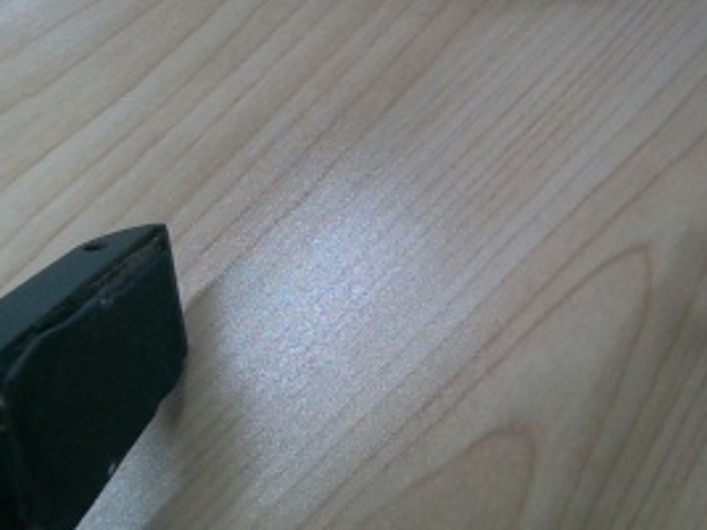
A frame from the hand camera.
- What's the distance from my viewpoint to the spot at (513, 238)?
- I'd estimate 10.3 cm.
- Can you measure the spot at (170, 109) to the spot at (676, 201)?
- I'd say 10.2 cm.
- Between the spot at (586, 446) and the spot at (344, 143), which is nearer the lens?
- The nearer one is the spot at (586, 446).
